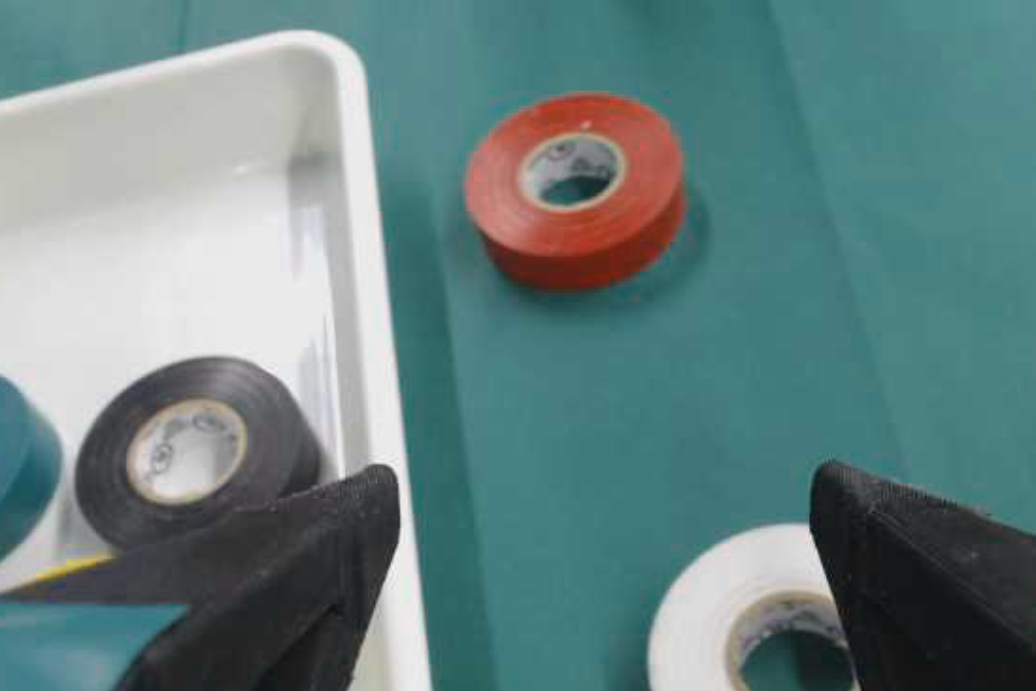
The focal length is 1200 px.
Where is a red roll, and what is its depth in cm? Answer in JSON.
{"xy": [606, 146], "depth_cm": 41.1}
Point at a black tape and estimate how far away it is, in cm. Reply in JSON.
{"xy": [280, 463], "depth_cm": 35.8}
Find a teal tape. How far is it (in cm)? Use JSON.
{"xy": [19, 454], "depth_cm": 37.2}
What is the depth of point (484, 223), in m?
0.401
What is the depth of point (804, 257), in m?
0.396
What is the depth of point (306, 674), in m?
0.137
